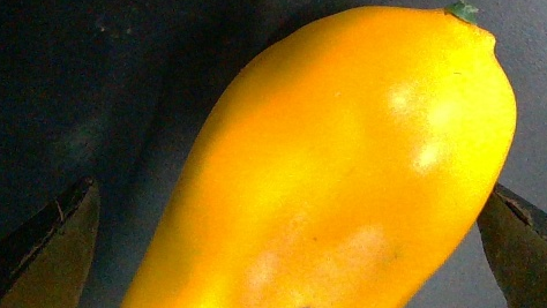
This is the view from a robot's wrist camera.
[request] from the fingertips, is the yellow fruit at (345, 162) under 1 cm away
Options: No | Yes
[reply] No
